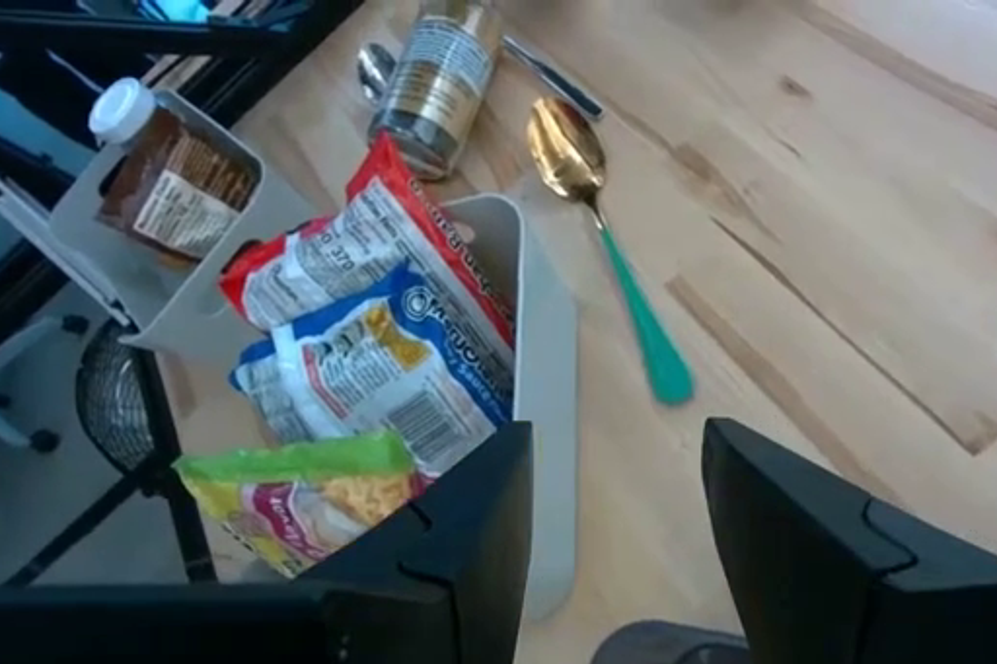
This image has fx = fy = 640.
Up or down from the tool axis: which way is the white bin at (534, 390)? down
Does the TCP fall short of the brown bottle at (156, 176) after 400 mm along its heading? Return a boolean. false
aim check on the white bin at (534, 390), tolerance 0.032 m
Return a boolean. false
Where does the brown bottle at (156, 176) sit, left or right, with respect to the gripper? left
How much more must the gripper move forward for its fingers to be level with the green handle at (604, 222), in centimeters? 27.2 cm
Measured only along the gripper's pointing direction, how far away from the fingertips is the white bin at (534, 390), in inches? 6.0 in
